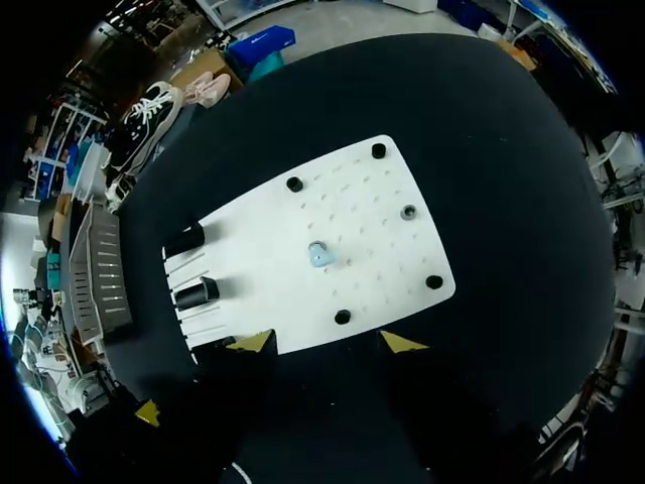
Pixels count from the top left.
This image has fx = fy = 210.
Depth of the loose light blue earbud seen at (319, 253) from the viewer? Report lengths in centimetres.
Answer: 14.9 centimetres.
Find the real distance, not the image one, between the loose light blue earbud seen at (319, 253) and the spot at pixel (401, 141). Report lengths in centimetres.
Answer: About 13.6 centimetres, straight-line.
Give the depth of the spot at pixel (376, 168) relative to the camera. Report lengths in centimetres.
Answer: 17.3 centimetres.
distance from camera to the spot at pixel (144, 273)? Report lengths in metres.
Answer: It's roughly 0.240 metres from the lens.
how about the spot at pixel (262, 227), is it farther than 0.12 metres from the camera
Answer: yep
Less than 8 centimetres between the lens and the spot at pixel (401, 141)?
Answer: nope
